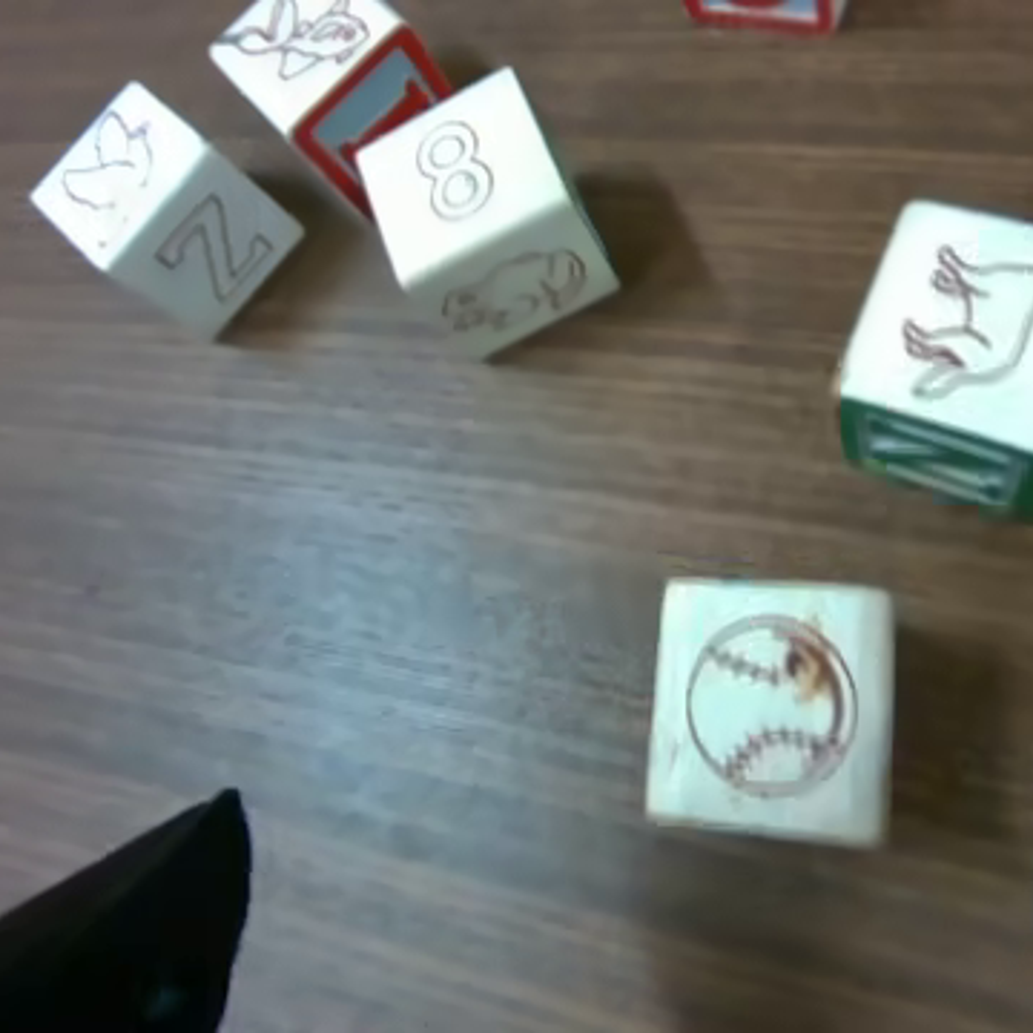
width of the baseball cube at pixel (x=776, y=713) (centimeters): 3.0
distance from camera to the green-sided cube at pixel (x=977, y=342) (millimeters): 120
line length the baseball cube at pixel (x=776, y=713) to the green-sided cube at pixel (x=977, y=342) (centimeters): 5.4
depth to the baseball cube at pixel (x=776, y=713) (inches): 4.5
